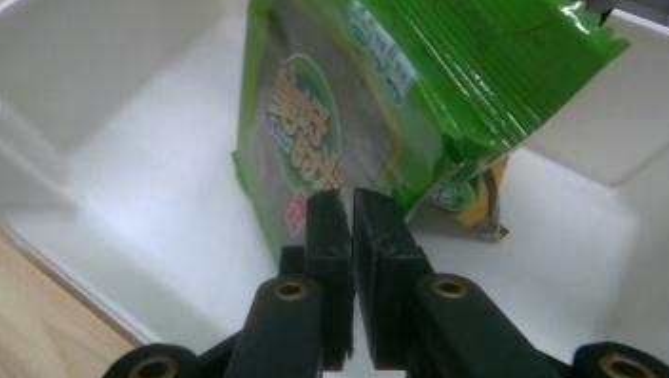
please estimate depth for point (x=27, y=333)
17.5 centimetres
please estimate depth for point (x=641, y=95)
19.5 centimetres
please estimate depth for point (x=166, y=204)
21.1 centimetres
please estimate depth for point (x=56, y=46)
18.7 centimetres
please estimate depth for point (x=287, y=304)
6.5 centimetres
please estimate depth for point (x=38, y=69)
18.4 centimetres
